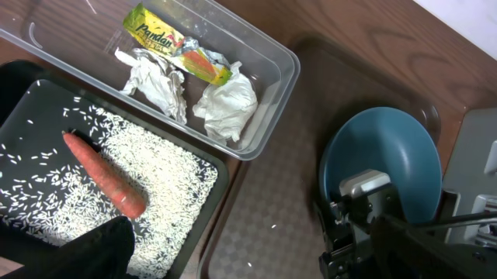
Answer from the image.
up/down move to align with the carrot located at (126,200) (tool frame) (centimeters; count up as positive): -12
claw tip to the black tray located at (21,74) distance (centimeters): 32
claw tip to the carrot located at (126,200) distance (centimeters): 25
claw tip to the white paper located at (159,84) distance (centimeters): 25
